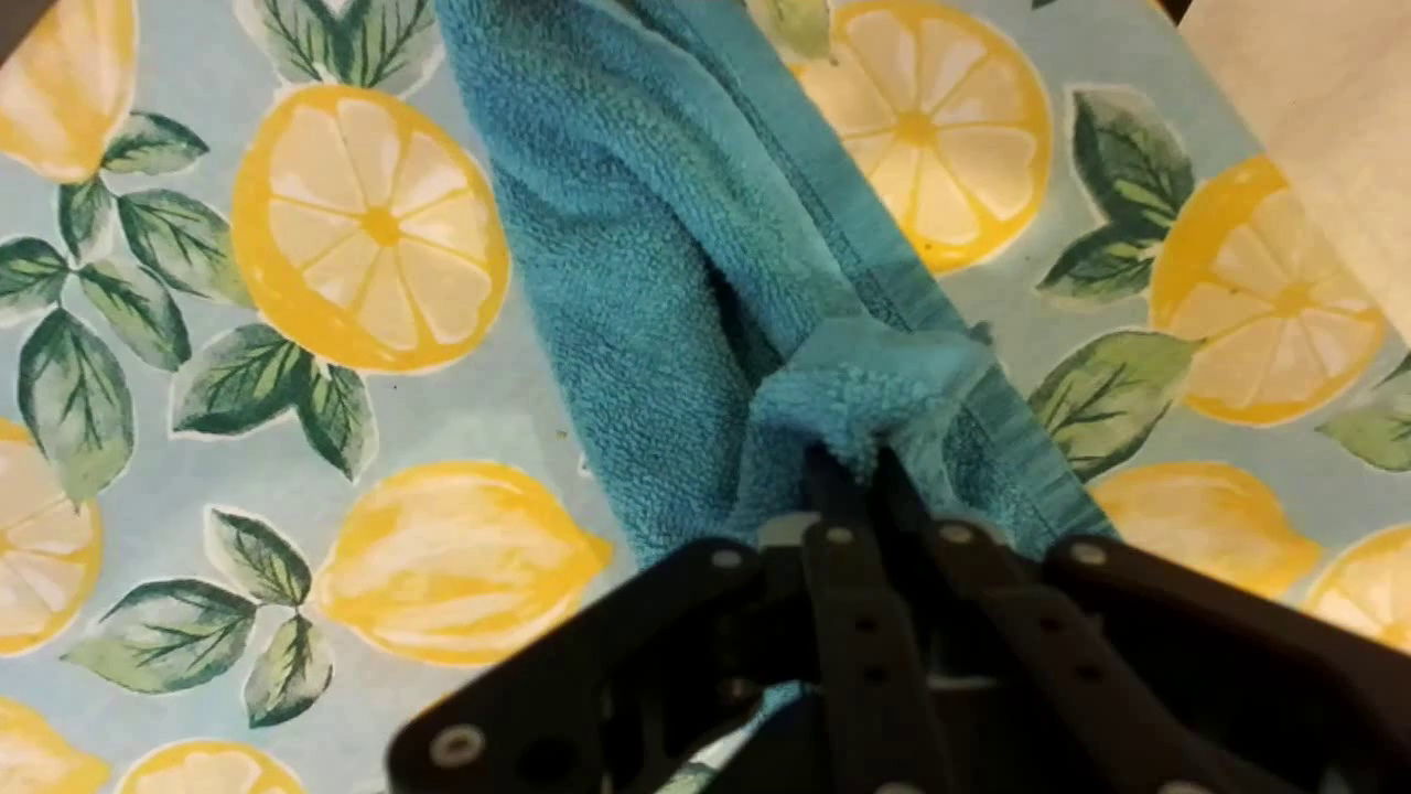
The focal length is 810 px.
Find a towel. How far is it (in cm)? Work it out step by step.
Pixel: (628, 254)
Edge pixels: (568, 409), (877, 197)
Apparent size = √((877 - 568)² + (409 - 197)²) = 375 px
Actual size ≈ 10.1 cm
Depth = focal length × actual size / apparent size = 810 × 10.1 / 375 = 21.8 cm
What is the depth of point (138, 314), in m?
0.231
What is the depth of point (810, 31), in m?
0.214
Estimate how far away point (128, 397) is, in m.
0.236
